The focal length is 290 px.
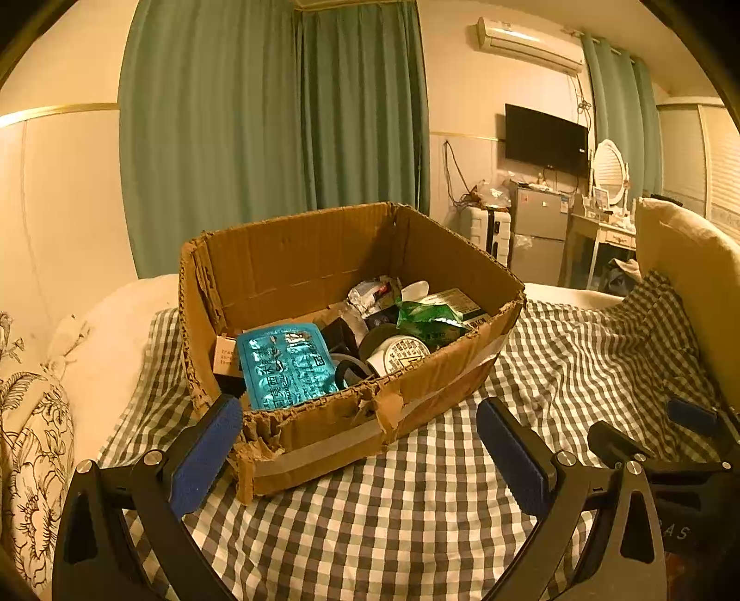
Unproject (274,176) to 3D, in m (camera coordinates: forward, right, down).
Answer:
(1.509, -0.508, -0.843)

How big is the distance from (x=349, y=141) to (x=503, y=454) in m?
2.150

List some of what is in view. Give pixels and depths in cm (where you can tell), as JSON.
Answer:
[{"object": "teal blister pack", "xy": [287, 364], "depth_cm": 18.9}, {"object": "checkered cloth", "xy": [416, 517], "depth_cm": 18.3}, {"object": "cardboard box", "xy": [296, 263], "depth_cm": 33.2}, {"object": "green packet", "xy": [429, 318], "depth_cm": 21.6}, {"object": "beige cushion", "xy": [694, 287]}, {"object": "round white lid", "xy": [399, 353], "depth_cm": 18.7}]

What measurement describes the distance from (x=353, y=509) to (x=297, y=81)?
2330 millimetres

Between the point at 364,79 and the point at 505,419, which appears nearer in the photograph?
the point at 505,419

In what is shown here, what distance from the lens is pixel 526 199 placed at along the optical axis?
138.4cm

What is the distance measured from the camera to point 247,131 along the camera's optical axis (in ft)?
3.517

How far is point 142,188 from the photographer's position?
0.632 metres

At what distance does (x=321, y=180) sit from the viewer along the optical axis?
1929 mm

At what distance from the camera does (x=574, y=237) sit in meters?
1.547

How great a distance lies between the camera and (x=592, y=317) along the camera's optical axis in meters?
0.367

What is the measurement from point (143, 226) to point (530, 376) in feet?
3.361

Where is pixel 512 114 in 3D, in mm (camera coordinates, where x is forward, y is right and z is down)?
(1375, 1060, -1395)

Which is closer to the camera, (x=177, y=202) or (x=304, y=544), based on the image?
(x=304, y=544)

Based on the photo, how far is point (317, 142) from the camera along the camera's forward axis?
180.6 cm

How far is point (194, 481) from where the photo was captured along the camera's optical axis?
6.2cm

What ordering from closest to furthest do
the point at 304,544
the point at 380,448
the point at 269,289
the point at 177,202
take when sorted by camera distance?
the point at 304,544
the point at 380,448
the point at 269,289
the point at 177,202

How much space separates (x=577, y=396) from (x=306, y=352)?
322mm
